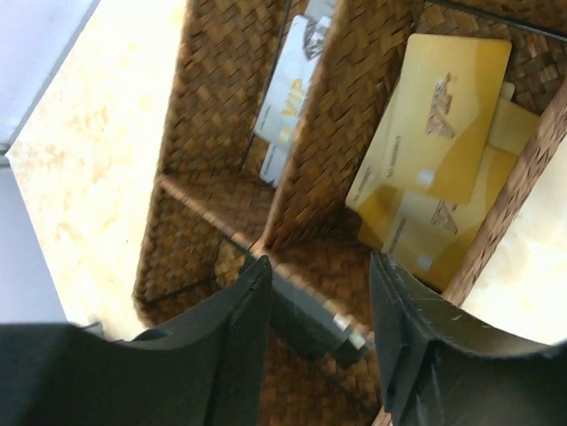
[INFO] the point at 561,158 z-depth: 177 millimetres
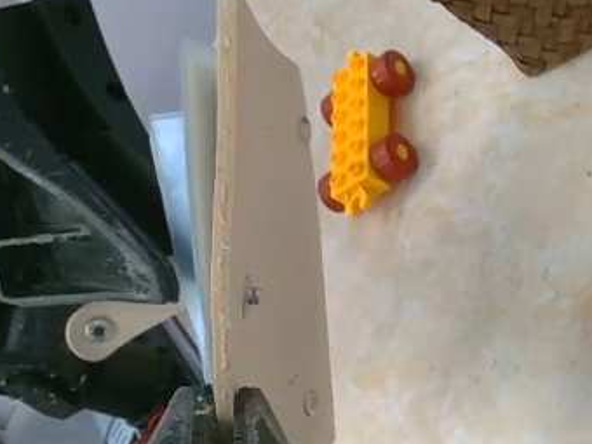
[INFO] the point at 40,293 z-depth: 258 millimetres
